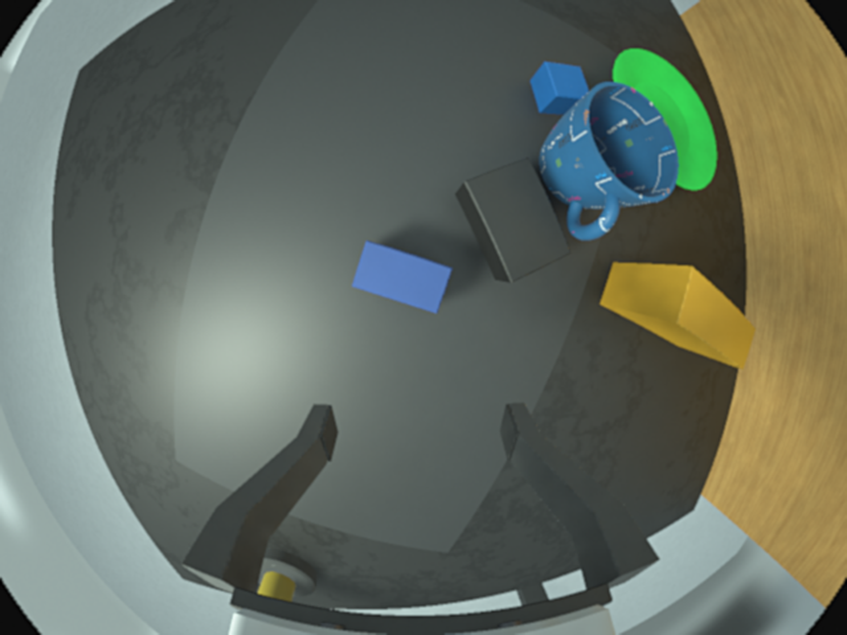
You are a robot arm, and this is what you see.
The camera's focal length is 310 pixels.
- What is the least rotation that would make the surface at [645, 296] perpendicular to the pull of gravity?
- 90 degrees
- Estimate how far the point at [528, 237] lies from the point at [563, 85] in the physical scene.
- 132 mm
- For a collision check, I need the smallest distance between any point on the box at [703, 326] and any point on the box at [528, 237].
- 65 mm
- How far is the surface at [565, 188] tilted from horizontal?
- 82 degrees
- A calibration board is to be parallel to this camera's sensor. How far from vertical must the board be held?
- 80 degrees
